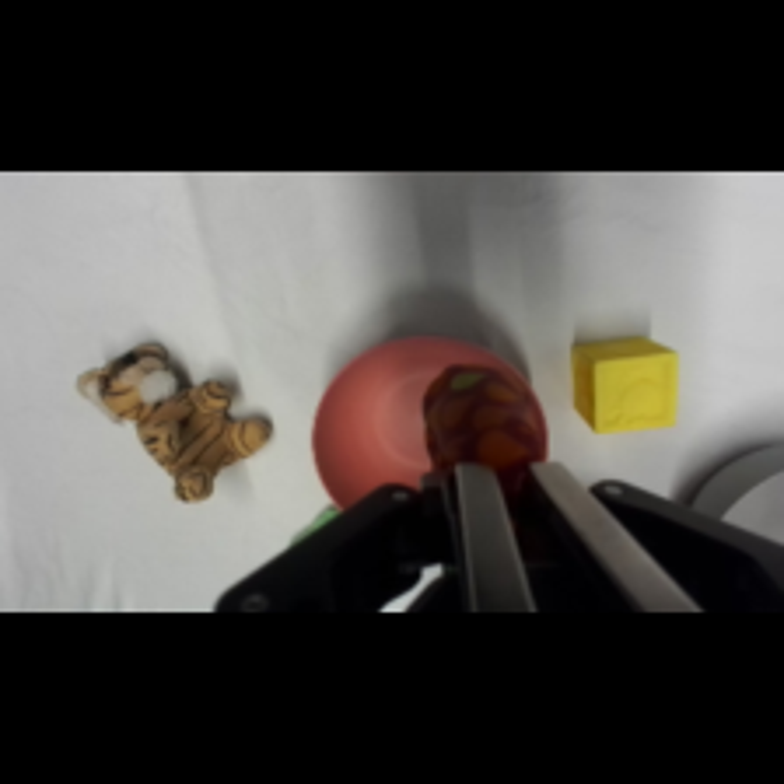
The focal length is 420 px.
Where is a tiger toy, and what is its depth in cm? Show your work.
Position in the image: (176, 421)
Edges: (126, 353), (229, 464)
Size in pixels = √((229 - 126)² + (464 - 353)²) = 151 px
Physical size ≈ 12.1 cm
Distance = focal length · physical size / size in pixels = 420 · 12.1 / 151 = 33.7 cm
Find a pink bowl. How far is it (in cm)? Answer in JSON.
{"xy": [376, 428], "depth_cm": 36.8}
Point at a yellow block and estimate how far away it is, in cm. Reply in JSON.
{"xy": [624, 383], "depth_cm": 30.1}
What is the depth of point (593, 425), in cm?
31.6
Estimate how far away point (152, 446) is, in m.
0.310
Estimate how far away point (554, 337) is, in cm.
34.1
